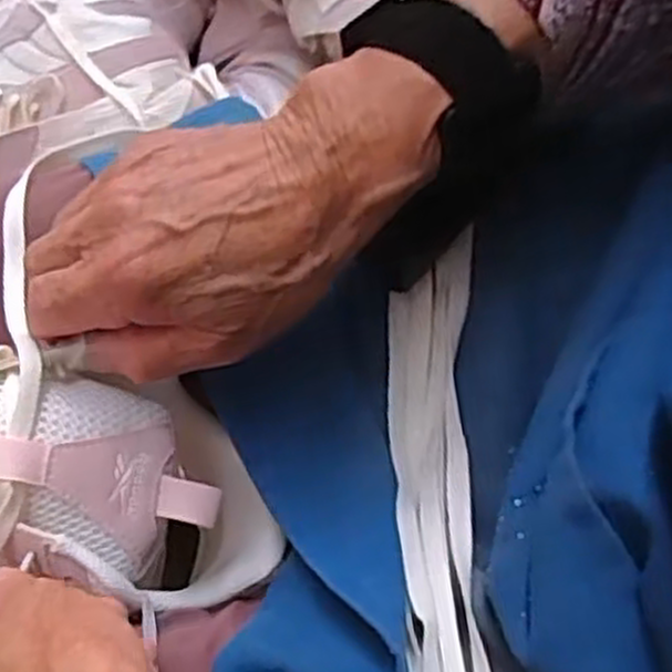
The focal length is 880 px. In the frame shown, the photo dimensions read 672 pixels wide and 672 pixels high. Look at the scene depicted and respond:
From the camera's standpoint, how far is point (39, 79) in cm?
67.1

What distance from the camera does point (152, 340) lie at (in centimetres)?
30.4

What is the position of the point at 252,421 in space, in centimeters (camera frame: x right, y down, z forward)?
(-3.5, 3.6, 36.5)

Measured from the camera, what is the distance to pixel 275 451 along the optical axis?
35.9 centimetres

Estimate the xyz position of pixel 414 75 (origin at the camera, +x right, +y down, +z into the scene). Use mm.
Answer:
(20, -76, 296)

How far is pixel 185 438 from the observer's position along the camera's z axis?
0.382 metres

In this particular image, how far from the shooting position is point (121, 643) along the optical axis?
21.9cm

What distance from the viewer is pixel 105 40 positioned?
0.677 metres

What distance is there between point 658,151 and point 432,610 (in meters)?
0.187

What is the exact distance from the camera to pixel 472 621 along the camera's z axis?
0.323m

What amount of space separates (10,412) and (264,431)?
0.107 meters

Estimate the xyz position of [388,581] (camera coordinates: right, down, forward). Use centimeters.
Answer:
(1.8, 9.0, 32.2)

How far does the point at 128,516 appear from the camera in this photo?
316 mm

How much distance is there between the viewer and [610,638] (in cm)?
29.4
